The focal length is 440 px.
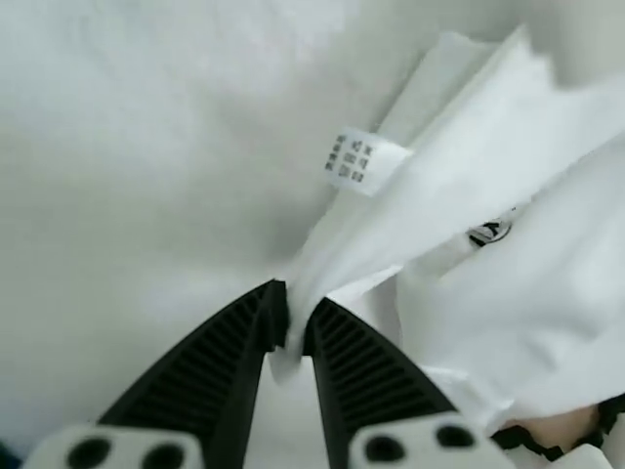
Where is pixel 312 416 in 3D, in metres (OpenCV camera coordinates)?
(0.000, 0.086, 0.208)

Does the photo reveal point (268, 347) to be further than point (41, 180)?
No

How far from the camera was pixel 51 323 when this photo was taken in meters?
0.182

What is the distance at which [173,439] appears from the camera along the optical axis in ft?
0.237

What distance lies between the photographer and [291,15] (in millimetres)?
133

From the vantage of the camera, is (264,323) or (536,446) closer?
(264,323)

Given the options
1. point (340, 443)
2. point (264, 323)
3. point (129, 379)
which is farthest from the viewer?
point (129, 379)

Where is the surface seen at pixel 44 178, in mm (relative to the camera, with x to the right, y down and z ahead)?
(-93, -20, 155)

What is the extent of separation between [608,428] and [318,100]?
209 mm

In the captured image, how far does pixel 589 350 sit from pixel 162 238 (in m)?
0.185

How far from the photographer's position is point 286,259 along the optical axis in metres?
0.171

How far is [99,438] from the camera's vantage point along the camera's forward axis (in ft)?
0.237

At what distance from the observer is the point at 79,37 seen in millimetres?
135

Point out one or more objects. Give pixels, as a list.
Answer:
- white shirt [459,234]

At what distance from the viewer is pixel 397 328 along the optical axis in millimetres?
182

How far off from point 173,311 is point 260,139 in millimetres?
81

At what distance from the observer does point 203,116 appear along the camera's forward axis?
0.480ft
